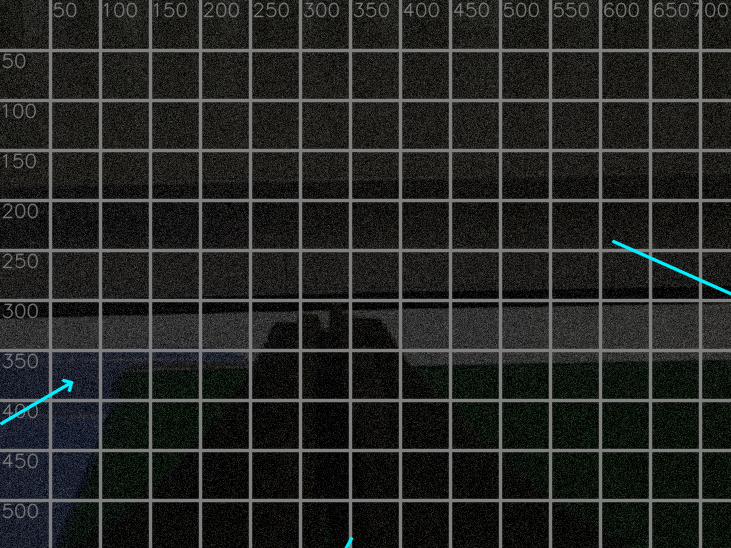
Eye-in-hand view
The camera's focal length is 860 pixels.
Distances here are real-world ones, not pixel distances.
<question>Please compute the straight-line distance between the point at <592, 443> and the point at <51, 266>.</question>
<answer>38.2cm</answer>
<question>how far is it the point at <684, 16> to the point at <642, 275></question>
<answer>56.5cm</answer>
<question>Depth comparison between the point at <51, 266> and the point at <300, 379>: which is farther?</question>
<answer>the point at <51, 266></answer>
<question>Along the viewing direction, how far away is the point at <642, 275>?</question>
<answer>60.6cm</answer>
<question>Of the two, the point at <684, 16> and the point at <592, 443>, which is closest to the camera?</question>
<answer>the point at <592, 443></answer>
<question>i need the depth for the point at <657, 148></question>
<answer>61.0cm</answer>
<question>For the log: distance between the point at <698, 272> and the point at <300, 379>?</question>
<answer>55.6cm</answer>
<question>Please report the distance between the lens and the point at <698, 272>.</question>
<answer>60.8cm</answer>
